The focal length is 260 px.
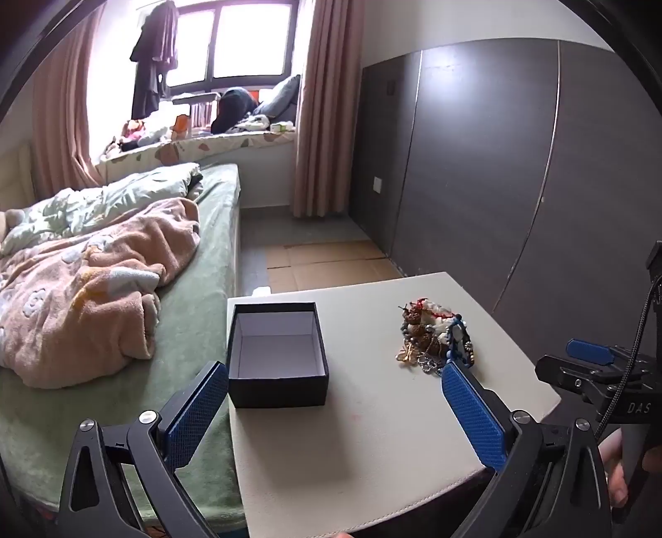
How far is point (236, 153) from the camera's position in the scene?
149.9 cm

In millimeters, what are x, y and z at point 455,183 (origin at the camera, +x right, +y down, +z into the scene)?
(473, -335, 862)

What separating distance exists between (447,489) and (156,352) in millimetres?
388

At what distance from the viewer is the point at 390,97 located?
3.822 feet

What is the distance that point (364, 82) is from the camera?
1388 millimetres

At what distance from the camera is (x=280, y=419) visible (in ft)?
0.763

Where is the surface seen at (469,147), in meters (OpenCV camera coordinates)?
(0.495, -0.450, 0.755)

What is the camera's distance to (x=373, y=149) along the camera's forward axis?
1439 mm

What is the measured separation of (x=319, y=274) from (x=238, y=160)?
978 mm

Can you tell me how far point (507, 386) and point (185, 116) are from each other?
202.2 cm

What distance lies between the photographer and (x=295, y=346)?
32.1cm

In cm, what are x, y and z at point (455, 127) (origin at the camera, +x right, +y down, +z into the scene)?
(47.1, -55.6, 79.3)

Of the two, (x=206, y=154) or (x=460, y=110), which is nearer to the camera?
(x=460, y=110)

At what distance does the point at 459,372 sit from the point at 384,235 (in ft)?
4.629

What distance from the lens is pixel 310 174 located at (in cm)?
158.8

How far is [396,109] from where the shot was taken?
3.739ft

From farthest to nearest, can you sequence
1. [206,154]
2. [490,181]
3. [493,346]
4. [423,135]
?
[206,154], [423,135], [490,181], [493,346]

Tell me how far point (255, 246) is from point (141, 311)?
122.8cm

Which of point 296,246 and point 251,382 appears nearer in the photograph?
point 251,382

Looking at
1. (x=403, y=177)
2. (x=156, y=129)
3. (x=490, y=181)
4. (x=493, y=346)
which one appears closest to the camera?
(x=493, y=346)

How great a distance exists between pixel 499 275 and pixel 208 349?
2.709ft

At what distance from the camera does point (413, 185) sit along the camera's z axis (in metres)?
1.124
